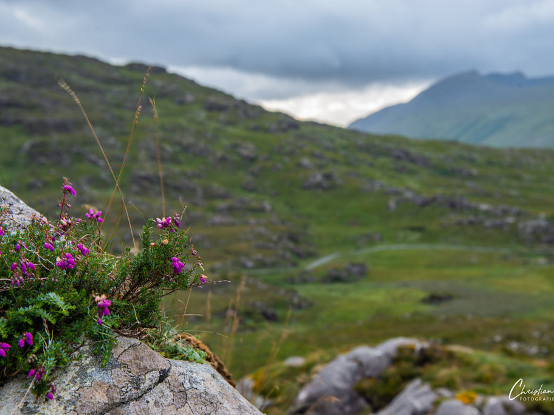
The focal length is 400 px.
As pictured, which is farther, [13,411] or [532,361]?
[532,361]

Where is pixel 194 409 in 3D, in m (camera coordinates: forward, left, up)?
(3.47, 0.71, -1.73)

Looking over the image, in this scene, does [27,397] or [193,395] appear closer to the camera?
[27,397]

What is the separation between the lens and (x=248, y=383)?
1809 cm

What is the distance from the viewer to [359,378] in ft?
55.8

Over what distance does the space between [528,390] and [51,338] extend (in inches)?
554

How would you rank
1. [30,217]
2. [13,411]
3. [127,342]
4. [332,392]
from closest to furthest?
[13,411] < [127,342] < [30,217] < [332,392]

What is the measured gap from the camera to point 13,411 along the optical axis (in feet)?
9.59

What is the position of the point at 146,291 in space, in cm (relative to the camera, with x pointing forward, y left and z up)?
(362, 116, -75)

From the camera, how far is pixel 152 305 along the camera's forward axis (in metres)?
3.61

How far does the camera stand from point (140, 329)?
147 inches

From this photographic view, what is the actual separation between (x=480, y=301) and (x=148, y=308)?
7561 centimetres

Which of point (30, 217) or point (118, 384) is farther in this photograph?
point (30, 217)

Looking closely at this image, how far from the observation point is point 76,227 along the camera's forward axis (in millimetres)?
3926

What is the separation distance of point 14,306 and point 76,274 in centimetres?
48

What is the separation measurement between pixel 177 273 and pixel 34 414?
1414 millimetres

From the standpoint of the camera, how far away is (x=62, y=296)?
10.3 ft

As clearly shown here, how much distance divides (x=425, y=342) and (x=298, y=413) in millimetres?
7941

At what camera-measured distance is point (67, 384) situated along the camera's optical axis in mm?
3162

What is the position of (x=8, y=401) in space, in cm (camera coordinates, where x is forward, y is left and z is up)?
(299, 197, -142)

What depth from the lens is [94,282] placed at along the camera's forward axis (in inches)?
137

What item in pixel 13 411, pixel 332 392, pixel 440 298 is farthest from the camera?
pixel 440 298

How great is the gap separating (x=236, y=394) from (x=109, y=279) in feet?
5.48
